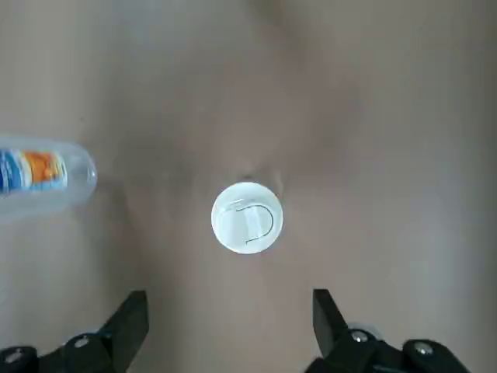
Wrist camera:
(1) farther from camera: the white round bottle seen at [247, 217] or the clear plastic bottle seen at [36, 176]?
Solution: I'd go with the clear plastic bottle.
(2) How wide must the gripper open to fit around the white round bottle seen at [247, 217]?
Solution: That'd be about 5.4 centimetres.
